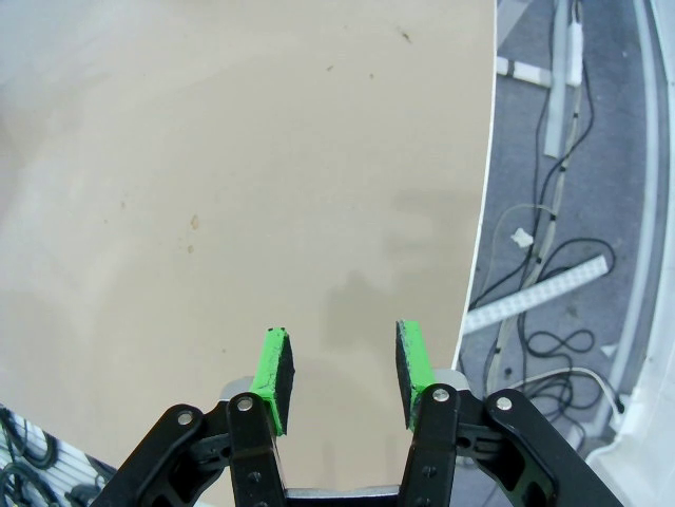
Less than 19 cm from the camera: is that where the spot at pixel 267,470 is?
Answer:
yes
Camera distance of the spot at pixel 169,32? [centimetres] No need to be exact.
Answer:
28 cm
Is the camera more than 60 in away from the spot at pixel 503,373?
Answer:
no
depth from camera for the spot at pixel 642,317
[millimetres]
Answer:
1030 mm
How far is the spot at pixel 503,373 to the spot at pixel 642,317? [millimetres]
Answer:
562 mm
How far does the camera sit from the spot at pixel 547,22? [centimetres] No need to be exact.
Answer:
102 cm
